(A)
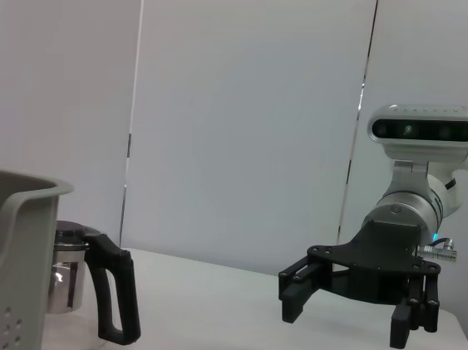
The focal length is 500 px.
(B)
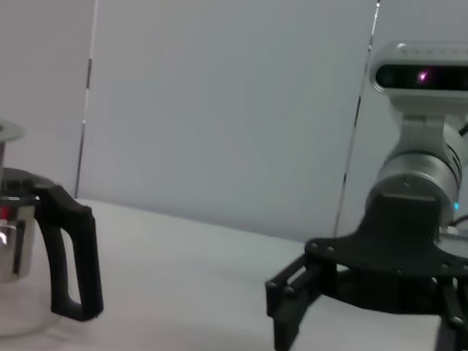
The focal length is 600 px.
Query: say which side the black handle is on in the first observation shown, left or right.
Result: left
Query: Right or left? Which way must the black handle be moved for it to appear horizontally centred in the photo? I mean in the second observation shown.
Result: right
